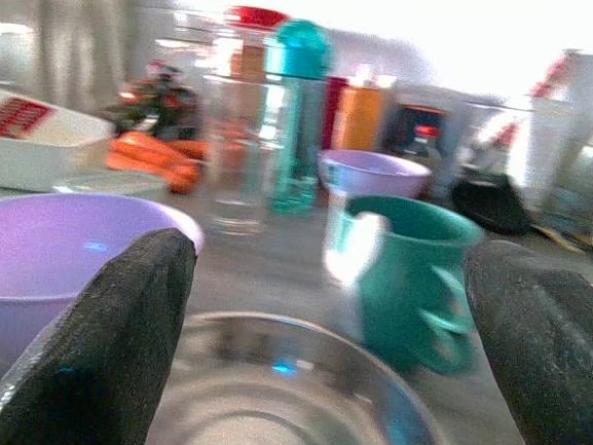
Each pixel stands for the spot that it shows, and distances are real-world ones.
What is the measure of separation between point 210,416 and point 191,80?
2.234 ft

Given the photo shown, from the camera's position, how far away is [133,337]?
0.214ft

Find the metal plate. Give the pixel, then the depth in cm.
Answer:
[289, 416], 19.6 cm

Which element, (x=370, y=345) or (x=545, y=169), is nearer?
(x=370, y=345)

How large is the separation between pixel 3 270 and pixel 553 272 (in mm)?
266

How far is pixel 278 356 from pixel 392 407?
6.3 cm

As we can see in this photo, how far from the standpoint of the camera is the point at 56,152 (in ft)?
1.24

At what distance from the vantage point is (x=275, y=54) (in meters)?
0.46

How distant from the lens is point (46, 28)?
91.2 centimetres

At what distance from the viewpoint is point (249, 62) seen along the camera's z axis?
0.68m

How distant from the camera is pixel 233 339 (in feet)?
0.73

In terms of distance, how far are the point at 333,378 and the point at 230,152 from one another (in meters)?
0.26

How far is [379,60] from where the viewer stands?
69.9cm

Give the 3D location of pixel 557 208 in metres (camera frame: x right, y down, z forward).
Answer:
(0.360, -0.020, 0.584)

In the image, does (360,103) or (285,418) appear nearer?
(285,418)

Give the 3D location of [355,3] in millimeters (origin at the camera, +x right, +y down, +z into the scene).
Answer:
(97, -361, 696)

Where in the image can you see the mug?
(412, 285)

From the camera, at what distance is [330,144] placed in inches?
25.88

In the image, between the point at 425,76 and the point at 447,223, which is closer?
the point at 447,223
